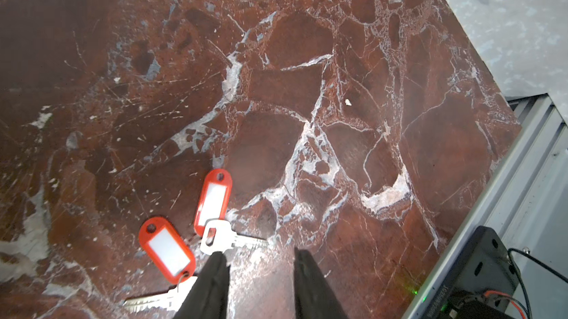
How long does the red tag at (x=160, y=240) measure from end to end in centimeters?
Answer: 4.8
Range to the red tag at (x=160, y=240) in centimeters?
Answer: 16.2
